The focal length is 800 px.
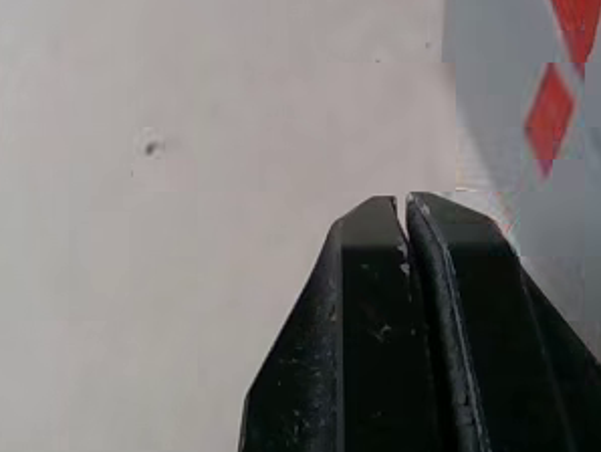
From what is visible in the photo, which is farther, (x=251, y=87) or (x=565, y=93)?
(x=251, y=87)

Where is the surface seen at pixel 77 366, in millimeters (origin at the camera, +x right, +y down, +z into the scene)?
(-33, 21, 121)

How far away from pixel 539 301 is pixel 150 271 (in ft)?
0.224

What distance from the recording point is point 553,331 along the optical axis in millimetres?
72

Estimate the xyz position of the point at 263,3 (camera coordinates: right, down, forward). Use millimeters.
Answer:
(-7, -42, 145)

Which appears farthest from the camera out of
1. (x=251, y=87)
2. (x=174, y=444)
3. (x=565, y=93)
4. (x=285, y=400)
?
(x=251, y=87)

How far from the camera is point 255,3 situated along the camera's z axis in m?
0.145

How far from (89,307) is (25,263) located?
0.045 ft

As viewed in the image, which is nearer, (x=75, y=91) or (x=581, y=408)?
(x=581, y=408)

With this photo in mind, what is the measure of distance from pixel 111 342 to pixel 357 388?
0.067 m

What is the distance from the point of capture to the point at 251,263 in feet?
0.409

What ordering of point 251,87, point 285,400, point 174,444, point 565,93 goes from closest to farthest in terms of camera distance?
1. point 285,400
2. point 565,93
3. point 174,444
4. point 251,87

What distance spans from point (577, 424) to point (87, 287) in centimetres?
8.3

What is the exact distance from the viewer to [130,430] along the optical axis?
0.116m

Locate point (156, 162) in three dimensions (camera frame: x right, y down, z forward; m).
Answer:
(-0.024, -0.011, 0.134)

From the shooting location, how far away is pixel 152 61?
0.142 m

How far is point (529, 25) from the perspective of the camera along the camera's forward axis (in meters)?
0.094

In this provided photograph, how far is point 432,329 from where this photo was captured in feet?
0.239

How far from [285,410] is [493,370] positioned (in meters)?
0.017

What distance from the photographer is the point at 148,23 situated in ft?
0.478

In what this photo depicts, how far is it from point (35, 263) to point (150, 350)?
24 mm

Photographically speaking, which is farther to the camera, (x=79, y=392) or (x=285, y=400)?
(x=79, y=392)

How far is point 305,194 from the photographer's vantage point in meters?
0.129
